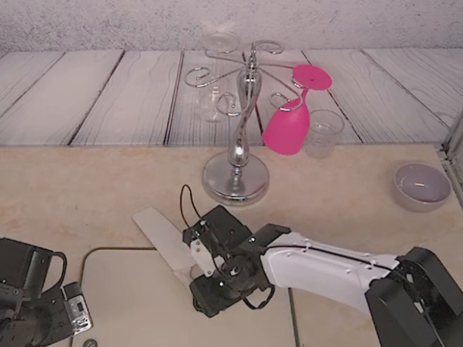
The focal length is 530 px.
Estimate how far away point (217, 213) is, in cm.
79.2
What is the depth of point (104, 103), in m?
1.180
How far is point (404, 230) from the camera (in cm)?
108.8
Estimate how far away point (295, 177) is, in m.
1.179
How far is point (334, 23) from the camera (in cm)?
103.6
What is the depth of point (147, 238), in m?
1.069
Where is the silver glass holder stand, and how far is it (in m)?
(257, 76), 0.961 m
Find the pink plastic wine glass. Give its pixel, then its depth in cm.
(286, 131), 105.0 cm
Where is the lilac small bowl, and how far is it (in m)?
(419, 187), 1.115 m
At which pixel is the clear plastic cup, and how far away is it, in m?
(325, 125), 1.221 m
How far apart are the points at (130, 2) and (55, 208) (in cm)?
45.1
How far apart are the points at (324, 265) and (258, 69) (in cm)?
44.6
